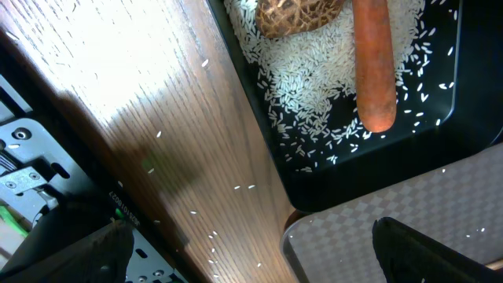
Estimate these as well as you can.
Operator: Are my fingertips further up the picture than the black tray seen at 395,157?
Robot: No.
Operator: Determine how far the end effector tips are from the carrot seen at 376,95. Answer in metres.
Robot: My estimate: 0.148 m.
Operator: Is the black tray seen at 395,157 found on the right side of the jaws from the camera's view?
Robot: Yes.
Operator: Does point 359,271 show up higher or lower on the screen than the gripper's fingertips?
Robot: In the image, point 359,271 appears lower than the gripper's fingertips.
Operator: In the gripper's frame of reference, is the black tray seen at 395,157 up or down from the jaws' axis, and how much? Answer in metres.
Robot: Move 0.049 m down.
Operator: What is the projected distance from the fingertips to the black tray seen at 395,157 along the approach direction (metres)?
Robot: Estimated 0.142 m.
